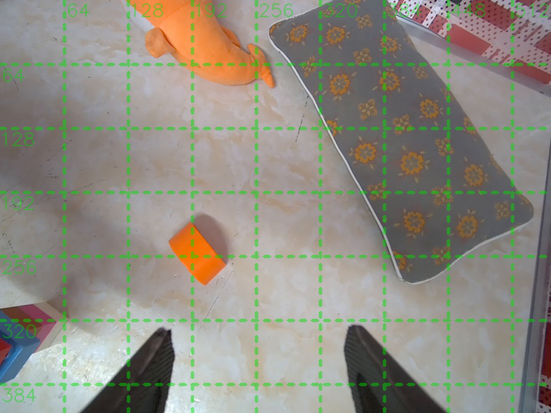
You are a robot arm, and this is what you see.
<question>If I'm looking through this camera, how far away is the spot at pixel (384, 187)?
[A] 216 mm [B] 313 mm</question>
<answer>[B]</answer>
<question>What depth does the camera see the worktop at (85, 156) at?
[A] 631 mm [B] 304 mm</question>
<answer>[B]</answer>
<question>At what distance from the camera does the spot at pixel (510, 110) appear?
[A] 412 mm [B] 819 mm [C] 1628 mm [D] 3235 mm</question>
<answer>[A]</answer>
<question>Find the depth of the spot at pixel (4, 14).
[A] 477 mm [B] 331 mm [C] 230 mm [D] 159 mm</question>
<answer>[B]</answer>
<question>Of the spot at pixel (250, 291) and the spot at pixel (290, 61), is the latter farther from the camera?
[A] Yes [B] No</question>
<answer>[A]</answer>
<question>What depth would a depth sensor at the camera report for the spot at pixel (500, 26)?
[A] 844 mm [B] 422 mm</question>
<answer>[B]</answer>
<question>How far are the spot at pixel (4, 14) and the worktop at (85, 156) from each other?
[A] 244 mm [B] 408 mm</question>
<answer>[A]</answer>
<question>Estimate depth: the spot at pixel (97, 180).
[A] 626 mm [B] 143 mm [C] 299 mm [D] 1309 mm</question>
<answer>[C]</answer>
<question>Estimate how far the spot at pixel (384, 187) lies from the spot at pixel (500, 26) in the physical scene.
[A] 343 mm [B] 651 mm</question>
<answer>[A]</answer>
